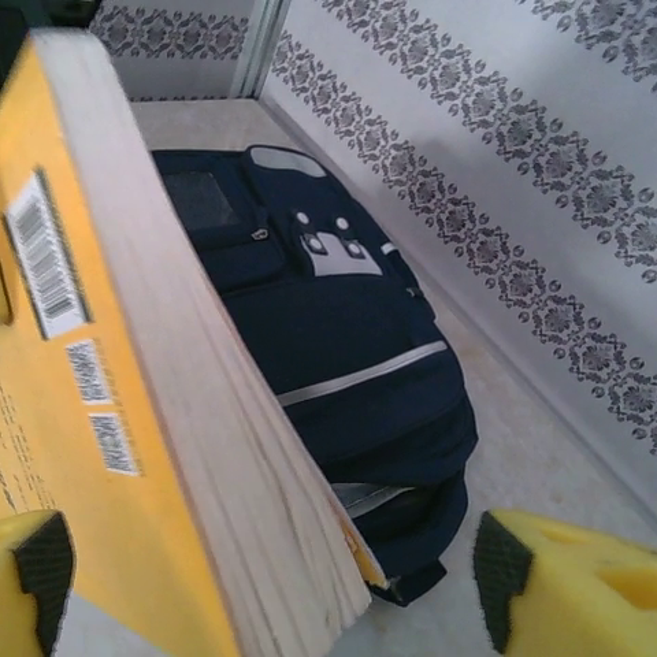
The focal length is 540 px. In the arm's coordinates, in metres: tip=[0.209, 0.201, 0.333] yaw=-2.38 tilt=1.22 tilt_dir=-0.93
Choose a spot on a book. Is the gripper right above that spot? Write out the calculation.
Book: at (121, 409)
Where the gripper would land: (259, 556)
Error right in the image ≈ -0.030 m
Error up in the image ≈ 0.028 m
Image right, in the arm's axes = (cos(yaw), sin(yaw)) = (cos(-2.38), sin(-2.38)) = (-0.724, -0.690)
Image up, in the arm's axes = (-sin(yaw), cos(yaw)) = (0.690, -0.724)
Move = error right · image right + error up · image up = -0.030 · (-0.724, -0.690) + 0.028 · (0.690, -0.724) = (0.041, 0.000) m
Goal = tip + move = (0.209, 0.201) + (0.041, 0.000) = (0.250, 0.201) m
Length of the move = √(0.041² + 0.000²) = 0.041 m
Lined up (within 0.02 m)? 0.041 ≥ 0.02, so no
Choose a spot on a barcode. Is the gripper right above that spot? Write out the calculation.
Barcode: at (84, 359)
Where the gripper would land: (259, 556)
Error right in the image ≈ -0.041 m
Error up in the image ≈ 0.041 m
Image right, in the arm's axes = (cos(yaw), sin(yaw)) = (cos(-2.38), sin(-2.38)) = (-0.724, -0.690)
Image up, in the arm's axes = (-sin(yaw), cos(yaw)) = (0.690, -0.724)
Move = error right · image right + error up · image up = -0.041 · (-0.724, -0.690) + 0.041 · (0.690, -0.724) = (0.058, -0.001) m
Goal = tip + move = (0.209, 0.201) + (0.058, -0.001) = (0.267, 0.200) m
Length of the move = √(0.058² + (-0.001)²) = 0.058 m
Lined up (within 0.02 m)? 0.058 ≥ 0.02, so no
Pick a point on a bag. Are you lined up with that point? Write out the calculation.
Bag: at (330, 311)
Where the gripper would land: (259, 556)
Error right in the image ≈ 0.125 m
Error up in the image ≈ 0.299 m
Image right, in the arm's axes = (cos(yaw), sin(yaw)) = (cos(-2.38), sin(-2.38)) = (-0.724, -0.690)
Image up, in the arm's axes = (-sin(yaw), cos(yaw)) = (0.690, -0.724)
Move = error right · image right + error up · image up = 0.125 · (-0.724, -0.690) + 0.299 · (0.690, -0.724) = (0.116, -0.303) m
Goal = tip + move = (0.209, 0.201) + (0.116, -0.303) = (0.325, -0.102) m
Length of the move = √(0.116² + (-0.303)²) = 0.324 m
Lined up (within 0.02 m)? 0.324 ≥ 0.02, so no
